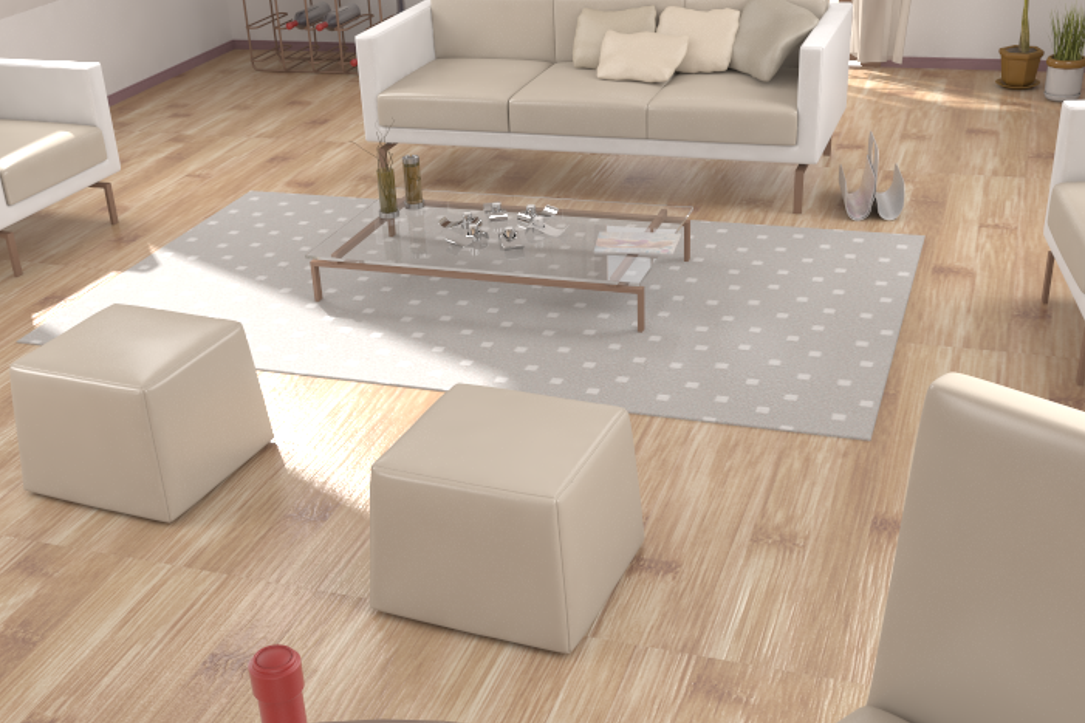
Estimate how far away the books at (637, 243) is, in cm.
457.0
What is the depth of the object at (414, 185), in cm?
498.7
